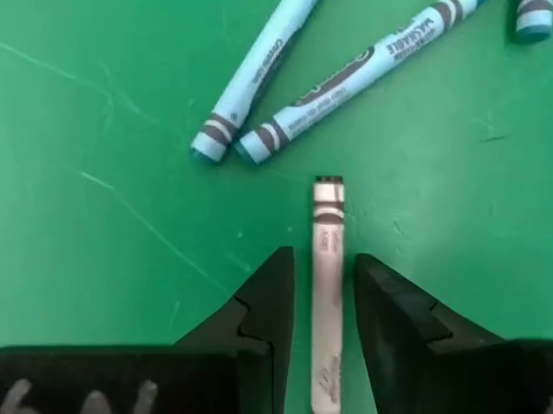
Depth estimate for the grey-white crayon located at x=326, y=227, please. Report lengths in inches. 4 in
